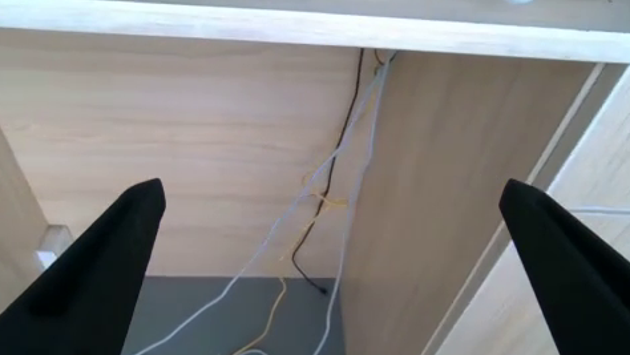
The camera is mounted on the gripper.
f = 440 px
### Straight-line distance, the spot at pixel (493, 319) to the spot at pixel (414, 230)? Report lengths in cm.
18.4 cm.

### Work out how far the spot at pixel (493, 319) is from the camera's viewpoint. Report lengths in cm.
49.7 cm.

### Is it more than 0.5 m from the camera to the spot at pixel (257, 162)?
Yes.

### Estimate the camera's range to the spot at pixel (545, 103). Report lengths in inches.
14.3 in.

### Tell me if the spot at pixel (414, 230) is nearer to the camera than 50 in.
Yes.

